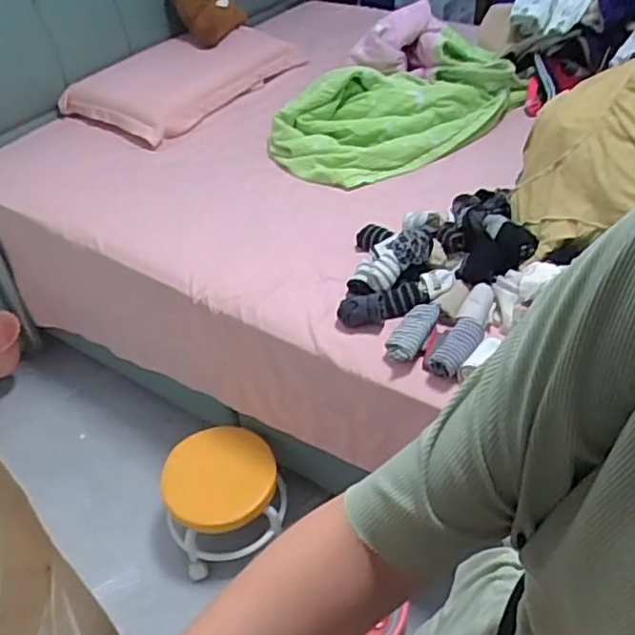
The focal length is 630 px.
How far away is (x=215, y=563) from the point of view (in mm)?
1422

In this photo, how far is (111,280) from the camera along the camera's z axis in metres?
1.461

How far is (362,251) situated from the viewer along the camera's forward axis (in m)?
1.412

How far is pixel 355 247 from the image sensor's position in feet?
4.657

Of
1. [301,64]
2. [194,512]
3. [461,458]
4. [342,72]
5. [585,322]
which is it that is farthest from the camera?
[301,64]

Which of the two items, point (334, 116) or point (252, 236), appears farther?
point (334, 116)

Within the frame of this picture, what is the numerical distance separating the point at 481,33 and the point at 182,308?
1.298 meters

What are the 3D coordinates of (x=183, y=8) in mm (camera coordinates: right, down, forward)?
(-417, -964, 1974)

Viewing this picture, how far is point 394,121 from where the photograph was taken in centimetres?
165.2

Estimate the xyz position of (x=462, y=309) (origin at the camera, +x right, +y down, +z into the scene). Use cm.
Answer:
(27.7, -1.5, 120.8)

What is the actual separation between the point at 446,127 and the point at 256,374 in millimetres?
851

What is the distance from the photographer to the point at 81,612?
458 mm

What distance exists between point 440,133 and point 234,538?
113.7cm

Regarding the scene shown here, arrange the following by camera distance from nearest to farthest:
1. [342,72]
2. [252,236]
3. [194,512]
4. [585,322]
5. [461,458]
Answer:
[585,322] < [461,458] < [194,512] < [252,236] < [342,72]

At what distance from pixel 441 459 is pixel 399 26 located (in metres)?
1.646

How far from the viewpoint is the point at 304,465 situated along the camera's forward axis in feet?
4.987

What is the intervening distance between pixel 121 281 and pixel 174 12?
105.3cm

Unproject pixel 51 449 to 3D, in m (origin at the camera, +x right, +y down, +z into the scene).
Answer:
(-0.738, 0.366, 1.754)

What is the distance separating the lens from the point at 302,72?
6.969 ft

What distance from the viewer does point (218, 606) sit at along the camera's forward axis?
34.4cm

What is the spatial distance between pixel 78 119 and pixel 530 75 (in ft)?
4.437

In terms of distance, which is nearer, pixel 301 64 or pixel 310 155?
pixel 310 155

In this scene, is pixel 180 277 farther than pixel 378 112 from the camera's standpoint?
No
